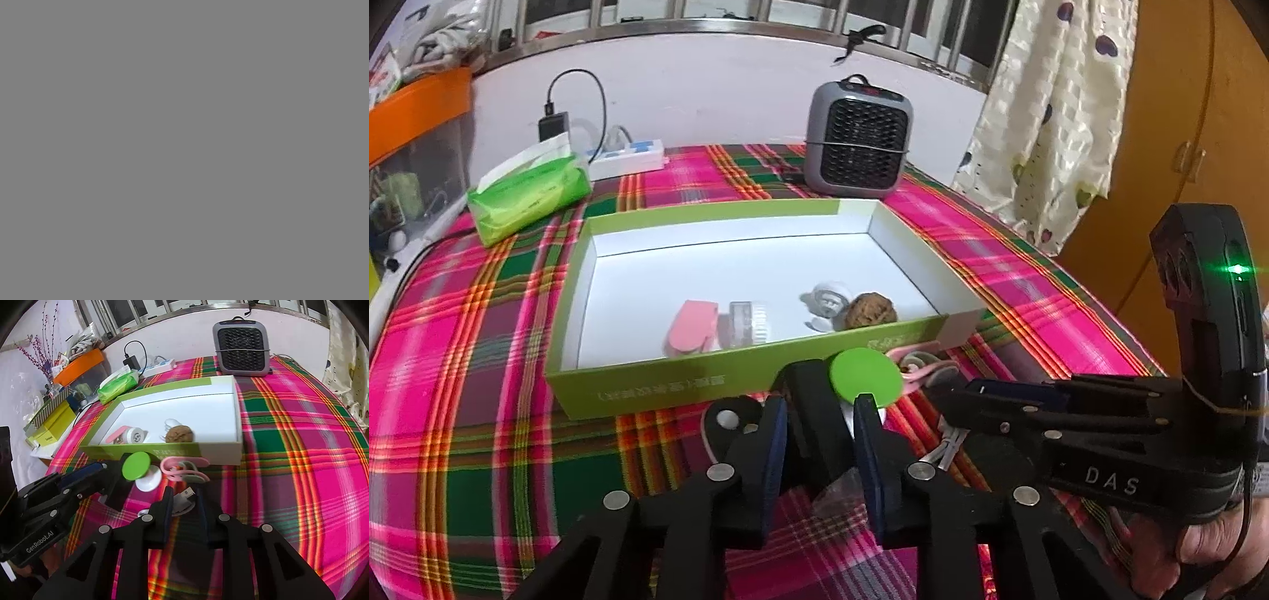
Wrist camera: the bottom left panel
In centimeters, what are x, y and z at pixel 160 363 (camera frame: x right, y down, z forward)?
(-8.1, -32.7, 42.7)

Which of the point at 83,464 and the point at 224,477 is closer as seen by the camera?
the point at 224,477

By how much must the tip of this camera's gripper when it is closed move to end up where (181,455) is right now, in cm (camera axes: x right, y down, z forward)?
(-0.4, -3.5, 1.3)

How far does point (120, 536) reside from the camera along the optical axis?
0.210 ft

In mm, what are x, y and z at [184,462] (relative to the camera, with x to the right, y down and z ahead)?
(1, 8, 142)

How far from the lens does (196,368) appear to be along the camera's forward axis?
36.2cm

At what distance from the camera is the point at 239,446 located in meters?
0.12

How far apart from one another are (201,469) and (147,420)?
140 millimetres

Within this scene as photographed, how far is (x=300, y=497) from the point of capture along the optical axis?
96 mm

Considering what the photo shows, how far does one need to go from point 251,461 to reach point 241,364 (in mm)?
226

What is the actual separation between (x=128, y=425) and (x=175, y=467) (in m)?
0.15

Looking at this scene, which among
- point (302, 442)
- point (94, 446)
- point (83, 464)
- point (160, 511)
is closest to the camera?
point (160, 511)

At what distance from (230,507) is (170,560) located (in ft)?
0.23

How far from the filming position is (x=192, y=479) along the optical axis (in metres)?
0.13

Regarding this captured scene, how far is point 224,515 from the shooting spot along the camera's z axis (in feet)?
0.26

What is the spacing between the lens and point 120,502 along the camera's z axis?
13.8 cm

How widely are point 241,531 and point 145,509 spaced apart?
0.334 feet

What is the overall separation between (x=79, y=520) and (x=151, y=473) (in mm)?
134

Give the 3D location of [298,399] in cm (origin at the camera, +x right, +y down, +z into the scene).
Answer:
(20.4, -9.9, 17.5)

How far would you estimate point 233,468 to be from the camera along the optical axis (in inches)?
5.44

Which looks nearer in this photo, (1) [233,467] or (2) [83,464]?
(1) [233,467]

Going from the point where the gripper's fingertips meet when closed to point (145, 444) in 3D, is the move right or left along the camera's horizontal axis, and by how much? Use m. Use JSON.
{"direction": "left", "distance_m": 0.040}

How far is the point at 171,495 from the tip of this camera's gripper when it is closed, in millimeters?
26

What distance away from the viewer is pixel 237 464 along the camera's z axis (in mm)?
137

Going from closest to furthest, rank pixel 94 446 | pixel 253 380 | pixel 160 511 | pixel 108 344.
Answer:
pixel 160 511, pixel 94 446, pixel 253 380, pixel 108 344

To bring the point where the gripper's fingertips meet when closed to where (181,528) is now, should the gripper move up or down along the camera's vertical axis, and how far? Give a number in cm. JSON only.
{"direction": "down", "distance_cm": 2.9}

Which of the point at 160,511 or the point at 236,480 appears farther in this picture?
the point at 236,480
